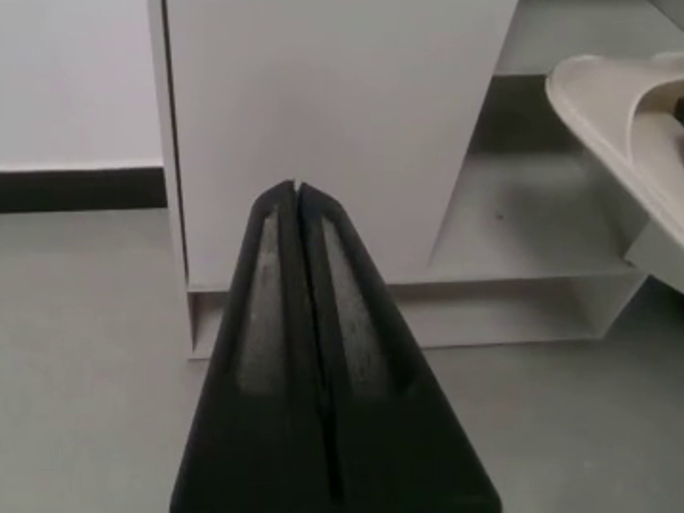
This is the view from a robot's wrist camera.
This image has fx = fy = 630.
Operator: Camera distance of the point at <4, 195>? Reply in plain English.
Robot: About 811 mm from the camera.
Operator: Camera distance of the point at <545, 471>? Reply in plain English.
Robot: About 773 mm from the camera.
Operator: Camera distance of the point at <128, 222>? Reply in plain English.
Robot: About 864 mm from the camera.
Operator: Camera distance of the point at <439, 218>? Reply in plain English.
Robot: About 639 mm from the camera.
Operator: Camera distance of the point at <31, 298>? Reply in plain English.
Robot: About 772 mm from the camera.
Operator: Camera distance of the point at <140, 210>? Reply in plain English.
Robot: About 877 mm from the camera.
Operator: I'd like the distance from the camera to the point at <488, 344>. Reply in plain English.
Robot: 862 mm, roughly.
